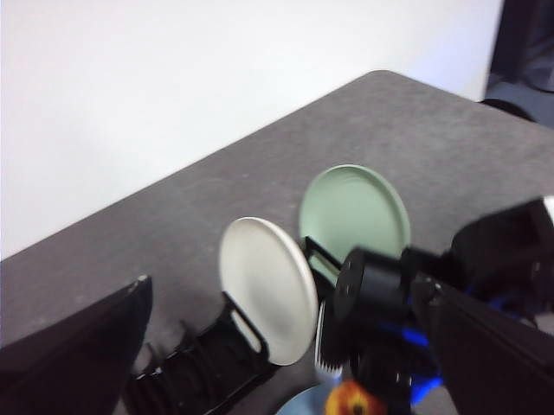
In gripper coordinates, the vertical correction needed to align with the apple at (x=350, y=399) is 207 millimetres down.
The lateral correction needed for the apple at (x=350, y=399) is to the right.
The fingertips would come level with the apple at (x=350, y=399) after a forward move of 151 millimetres.
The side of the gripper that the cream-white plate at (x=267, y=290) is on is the left.
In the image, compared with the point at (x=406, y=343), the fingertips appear higher.
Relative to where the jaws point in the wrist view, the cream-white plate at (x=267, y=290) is 233 millimetres down.
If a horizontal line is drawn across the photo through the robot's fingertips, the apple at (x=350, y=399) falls below it.
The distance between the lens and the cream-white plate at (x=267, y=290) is 556 millimetres.
